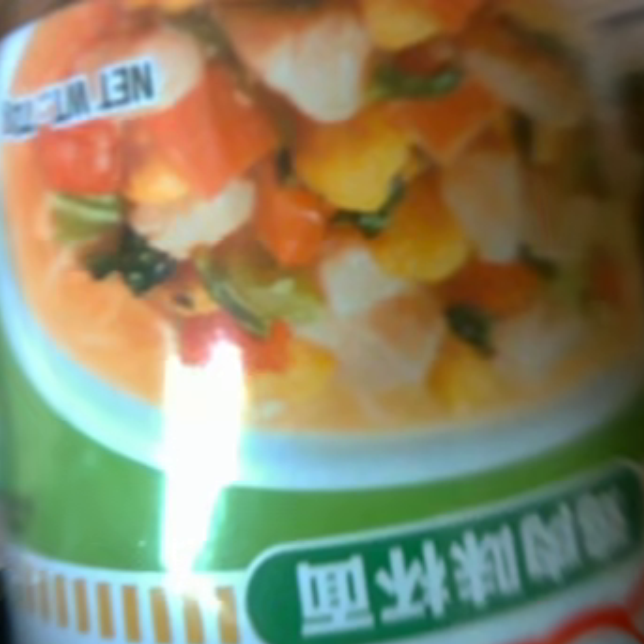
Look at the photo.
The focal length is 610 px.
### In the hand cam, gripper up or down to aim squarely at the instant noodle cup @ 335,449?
Up.

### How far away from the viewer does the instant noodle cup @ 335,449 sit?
0.057 m.

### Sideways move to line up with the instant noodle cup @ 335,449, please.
0.007 m left.

